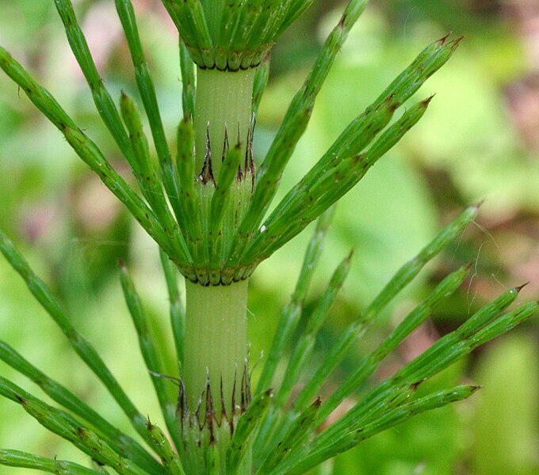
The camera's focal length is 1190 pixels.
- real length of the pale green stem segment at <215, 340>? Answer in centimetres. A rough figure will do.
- around 2 cm
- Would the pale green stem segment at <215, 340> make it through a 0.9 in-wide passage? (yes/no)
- yes
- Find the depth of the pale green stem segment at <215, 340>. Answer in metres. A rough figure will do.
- around 0.21 m
